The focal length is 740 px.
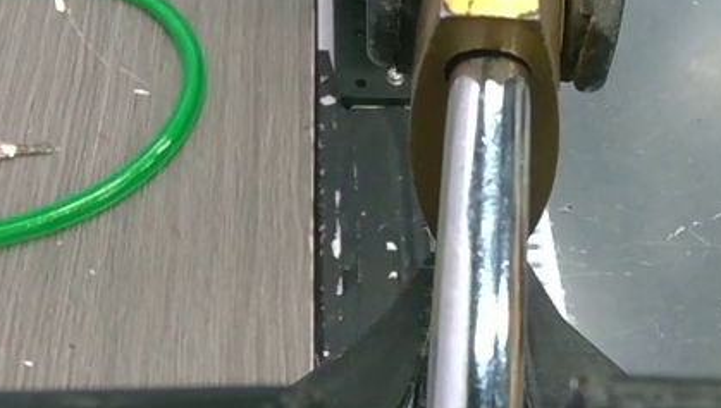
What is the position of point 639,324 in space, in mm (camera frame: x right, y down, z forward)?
(150, 65, 384)

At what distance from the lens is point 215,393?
0.036 metres

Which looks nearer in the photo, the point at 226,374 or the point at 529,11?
the point at 529,11

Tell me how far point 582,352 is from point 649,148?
38.5 cm

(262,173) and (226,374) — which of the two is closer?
(226,374)

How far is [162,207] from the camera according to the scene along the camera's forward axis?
0.411m

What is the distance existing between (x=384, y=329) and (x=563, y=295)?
311 millimetres

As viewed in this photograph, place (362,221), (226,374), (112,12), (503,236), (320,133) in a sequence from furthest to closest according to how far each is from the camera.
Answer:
(112,12), (320,133), (362,221), (226,374), (503,236)

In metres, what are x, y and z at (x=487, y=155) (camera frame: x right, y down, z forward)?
(0.011, -0.004, 0.061)

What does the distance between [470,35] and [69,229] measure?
0.368 m

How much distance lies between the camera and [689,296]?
0.393m

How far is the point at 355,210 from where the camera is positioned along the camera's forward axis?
0.413 meters

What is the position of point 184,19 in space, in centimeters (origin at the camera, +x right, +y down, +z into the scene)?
(-10.3, -11.0, 46.1)

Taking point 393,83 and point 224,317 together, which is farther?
point 393,83

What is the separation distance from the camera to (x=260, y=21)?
474mm

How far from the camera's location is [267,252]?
40.0 centimetres

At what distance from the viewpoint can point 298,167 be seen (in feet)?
1.396

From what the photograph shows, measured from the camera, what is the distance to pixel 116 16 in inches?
18.55

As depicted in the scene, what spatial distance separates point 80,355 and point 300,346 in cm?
10.0

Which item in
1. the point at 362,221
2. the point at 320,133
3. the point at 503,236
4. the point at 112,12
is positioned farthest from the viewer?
the point at 112,12

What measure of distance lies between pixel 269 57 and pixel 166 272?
0.147 meters

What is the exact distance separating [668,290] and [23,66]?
0.384 m

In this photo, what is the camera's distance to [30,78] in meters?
0.446
